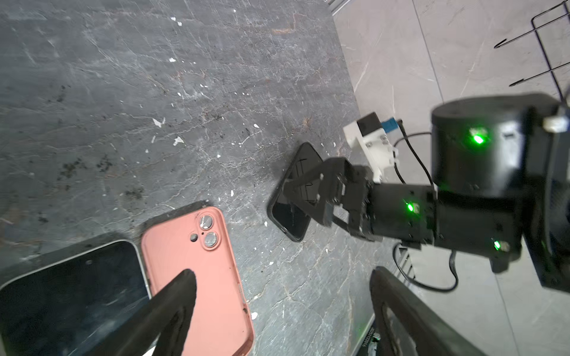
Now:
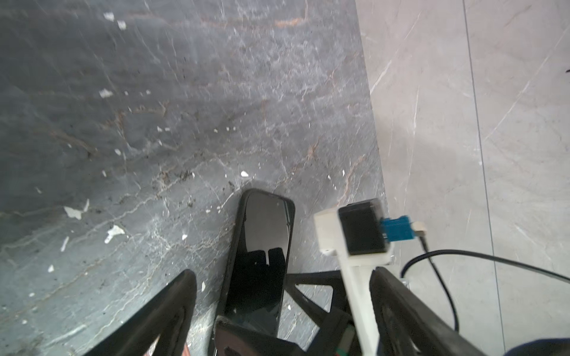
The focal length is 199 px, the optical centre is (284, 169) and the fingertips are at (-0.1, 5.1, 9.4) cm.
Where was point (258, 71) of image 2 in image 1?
[262, 60]
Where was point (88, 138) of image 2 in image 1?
[164, 83]
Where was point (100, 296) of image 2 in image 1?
[171, 176]
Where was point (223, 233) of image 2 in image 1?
[243, 162]
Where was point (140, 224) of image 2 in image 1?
[192, 140]
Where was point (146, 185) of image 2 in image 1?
[195, 117]
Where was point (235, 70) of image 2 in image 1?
[246, 57]
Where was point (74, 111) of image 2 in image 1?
[157, 67]
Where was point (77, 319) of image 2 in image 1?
[159, 185]
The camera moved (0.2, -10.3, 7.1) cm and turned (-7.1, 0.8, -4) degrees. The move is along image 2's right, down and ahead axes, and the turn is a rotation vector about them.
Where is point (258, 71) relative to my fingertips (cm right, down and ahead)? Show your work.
Same point in image 1: (262, 60)
Lens distortion: small, but non-square pixels can throw off triangulation
Estimated depth: about 23.9 cm
Right of the camera: about -3.1 cm
Down from the camera: about -10.9 cm
From the fingertips = (right, down, depth) - fingertips = (-3.1, -10.9, 23.9) - (-0.1, 5.1, 9.4) = (-3.0, -16.0, 14.5) cm
Is that point where the fingertips would close? no
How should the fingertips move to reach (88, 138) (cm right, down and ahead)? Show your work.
Same point in image 1: (164, 83)
Lens distortion: small, but non-square pixels can throw off triangulation
Estimated depth: about 13.1 cm
Right of the camera = (x - centre x) * depth / focal length = (88 - 284) * 13.1 / 199 = -12.9 cm
Down from the camera = (y - centre y) * depth / focal length = (138 - 169) * 13.1 / 199 = -2.0 cm
From the fingertips = (right, down, depth) - fingertips = (-12.9, -2.0, 13.1) - (-0.1, 5.1, 9.4) = (-12.8, -7.1, 3.7) cm
Is that point where the fingertips would close? no
